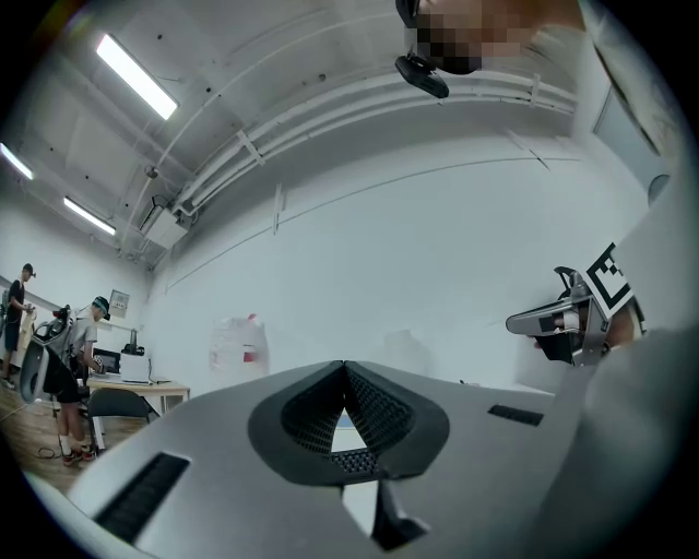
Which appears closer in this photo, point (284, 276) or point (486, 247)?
point (486, 247)

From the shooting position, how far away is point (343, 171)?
139.7 cm

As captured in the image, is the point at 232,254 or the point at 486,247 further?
the point at 232,254

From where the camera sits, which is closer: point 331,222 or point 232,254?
point 331,222

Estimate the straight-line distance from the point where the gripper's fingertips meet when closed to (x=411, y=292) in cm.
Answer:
77.4

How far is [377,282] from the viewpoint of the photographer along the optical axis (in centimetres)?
89.7

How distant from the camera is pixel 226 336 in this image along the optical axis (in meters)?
0.80

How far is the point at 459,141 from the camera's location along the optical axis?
1118 mm

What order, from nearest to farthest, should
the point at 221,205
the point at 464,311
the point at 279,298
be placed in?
the point at 464,311
the point at 279,298
the point at 221,205

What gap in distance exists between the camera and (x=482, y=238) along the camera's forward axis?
781mm

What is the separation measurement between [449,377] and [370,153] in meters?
1.87

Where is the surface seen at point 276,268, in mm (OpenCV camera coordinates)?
(-548, -88, 1188)

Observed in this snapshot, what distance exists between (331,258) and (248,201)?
1595mm

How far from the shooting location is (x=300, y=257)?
45.00 inches

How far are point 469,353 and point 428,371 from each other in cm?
20.8

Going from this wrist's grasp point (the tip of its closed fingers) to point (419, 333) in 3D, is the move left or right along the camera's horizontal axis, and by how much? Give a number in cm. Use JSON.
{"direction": "right", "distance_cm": 32.9}

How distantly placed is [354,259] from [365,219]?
30.3 centimetres

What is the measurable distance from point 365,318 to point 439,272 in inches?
18.15

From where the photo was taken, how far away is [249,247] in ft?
4.65

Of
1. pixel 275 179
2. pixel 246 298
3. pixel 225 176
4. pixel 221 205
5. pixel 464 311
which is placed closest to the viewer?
pixel 464 311

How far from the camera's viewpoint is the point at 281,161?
1.85 meters

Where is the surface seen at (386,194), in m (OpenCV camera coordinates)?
(0.265, -0.615, 1.102)

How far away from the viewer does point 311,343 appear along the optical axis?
891mm

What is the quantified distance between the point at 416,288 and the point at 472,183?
2.953ft

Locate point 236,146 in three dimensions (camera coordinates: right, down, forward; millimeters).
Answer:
(-1060, -1252, 1118)

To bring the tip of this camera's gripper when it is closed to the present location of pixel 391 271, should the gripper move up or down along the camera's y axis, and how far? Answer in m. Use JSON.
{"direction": "up", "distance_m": 0.100}

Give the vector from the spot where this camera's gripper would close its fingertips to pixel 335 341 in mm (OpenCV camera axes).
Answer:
(-80, 277, 741)
